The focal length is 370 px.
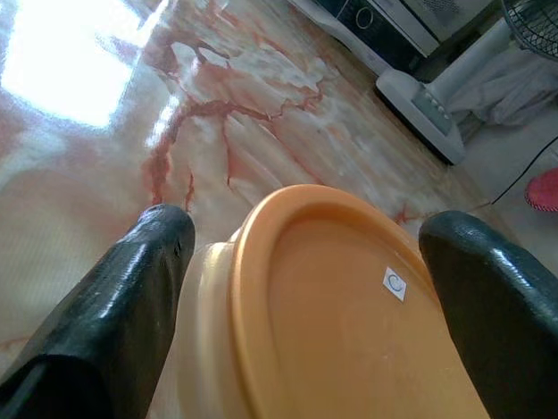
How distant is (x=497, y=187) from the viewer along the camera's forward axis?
88.1 centimetres

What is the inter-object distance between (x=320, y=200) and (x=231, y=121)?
0.134 m

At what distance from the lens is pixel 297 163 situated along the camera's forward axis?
0.277 meters

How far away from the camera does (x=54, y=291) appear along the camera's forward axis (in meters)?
0.114

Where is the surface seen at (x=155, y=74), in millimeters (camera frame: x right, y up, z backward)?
(-79, 87, -230)

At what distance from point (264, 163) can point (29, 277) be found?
15.9 centimetres

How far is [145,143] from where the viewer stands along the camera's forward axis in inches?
7.21

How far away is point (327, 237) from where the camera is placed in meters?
0.146

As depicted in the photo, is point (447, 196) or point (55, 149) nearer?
point (55, 149)

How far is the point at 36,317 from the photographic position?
10.6 centimetres

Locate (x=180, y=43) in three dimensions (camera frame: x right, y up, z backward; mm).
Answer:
(-77, 130, -280)

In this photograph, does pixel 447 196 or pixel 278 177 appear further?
pixel 447 196

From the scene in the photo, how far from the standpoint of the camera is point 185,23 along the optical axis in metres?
0.309

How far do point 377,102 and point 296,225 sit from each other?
1.821 feet

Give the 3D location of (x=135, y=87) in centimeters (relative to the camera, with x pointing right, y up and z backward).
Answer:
(-8.3, 7.1, -20.7)

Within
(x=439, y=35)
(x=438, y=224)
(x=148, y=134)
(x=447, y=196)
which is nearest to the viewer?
(x=438, y=224)

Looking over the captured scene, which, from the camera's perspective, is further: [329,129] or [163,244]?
[329,129]

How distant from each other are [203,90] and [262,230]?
0.181m

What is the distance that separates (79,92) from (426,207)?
36.6 cm

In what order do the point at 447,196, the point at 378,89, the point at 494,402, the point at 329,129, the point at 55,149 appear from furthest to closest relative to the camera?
the point at 378,89
the point at 447,196
the point at 329,129
the point at 55,149
the point at 494,402

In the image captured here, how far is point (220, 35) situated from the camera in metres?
0.344

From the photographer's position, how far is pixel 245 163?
0.232 meters

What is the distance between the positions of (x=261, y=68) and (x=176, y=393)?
0.318 m
